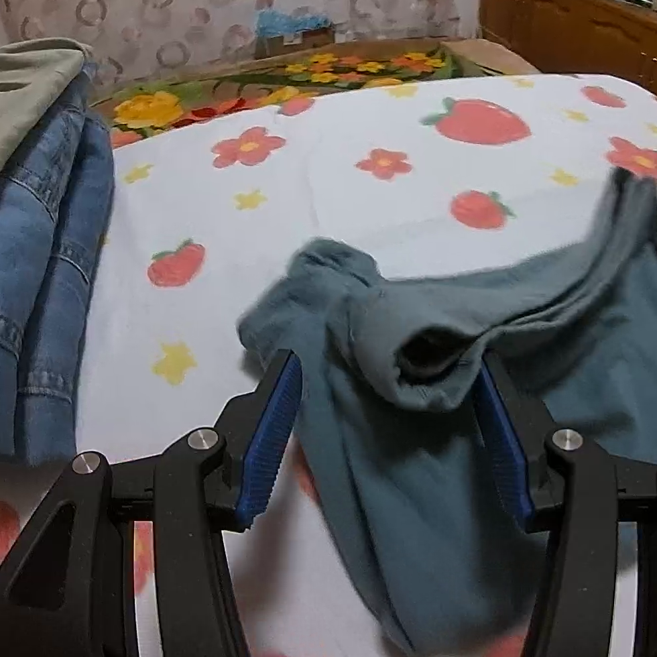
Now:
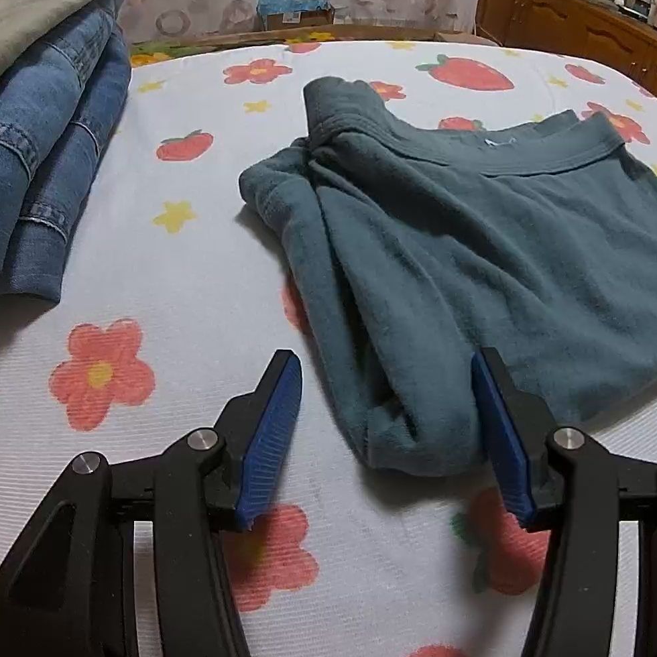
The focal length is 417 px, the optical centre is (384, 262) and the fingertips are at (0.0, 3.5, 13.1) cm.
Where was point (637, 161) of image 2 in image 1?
out of view
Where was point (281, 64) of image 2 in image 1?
[273, 133]
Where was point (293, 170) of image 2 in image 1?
[293, 304]
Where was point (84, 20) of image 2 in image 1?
[44, 133]
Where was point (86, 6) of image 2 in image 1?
[43, 117]
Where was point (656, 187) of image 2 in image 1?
out of view
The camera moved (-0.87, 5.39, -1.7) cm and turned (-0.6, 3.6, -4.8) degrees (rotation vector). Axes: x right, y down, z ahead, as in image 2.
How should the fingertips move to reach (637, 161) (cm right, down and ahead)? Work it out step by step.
In image 1: out of view, so can't triangulate
Depth by eye ~ 20.1 cm
Right of the camera ~ 14.5 cm
Down from the camera ~ -5.8 cm
Offset = (right, down, depth) - fingertips = (14.5, -5.8, 20.1) - (0.0, 3.5, 13.1) = (14.5, -9.3, 7.0) cm
Between the fingers? no
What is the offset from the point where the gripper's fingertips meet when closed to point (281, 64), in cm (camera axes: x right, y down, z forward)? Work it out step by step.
In image 1: (273, 133)
Lens distortion: too large to triangulate
Depth by eye ~ 29.9 cm
Right of the camera ~ -8.2 cm
Down from the camera ~ -15.8 cm
Offset = (right, down, depth) - fingertips = (-8.2, -15.8, 29.9) - (0.0, 3.5, 13.1) = (-8.2, -19.3, 16.8) cm
Between the fingers? no
